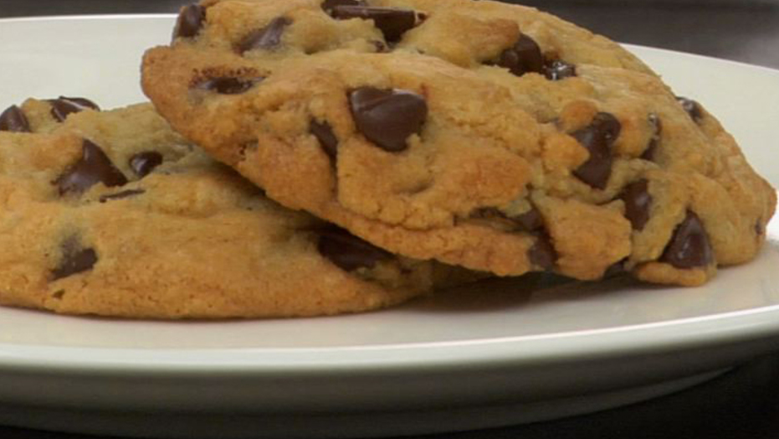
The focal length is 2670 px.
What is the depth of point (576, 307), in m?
0.342
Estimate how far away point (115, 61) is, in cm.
45.7
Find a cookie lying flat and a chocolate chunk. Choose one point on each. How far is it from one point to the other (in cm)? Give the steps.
Cookie lying flat: pixel (458, 131), depth ≈ 34.4 cm
Chocolate chunk: pixel (382, 18), depth ≈ 36.8 cm
Gap in the image plane ≈ 1.8 cm
Depth gap = 36.8 − 34.4 = 2.4 cm
Distance = √(gap in the image plane² + depth gap²) = √(1.8² + 2.4²) = 3.0 cm
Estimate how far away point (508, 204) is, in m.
0.341
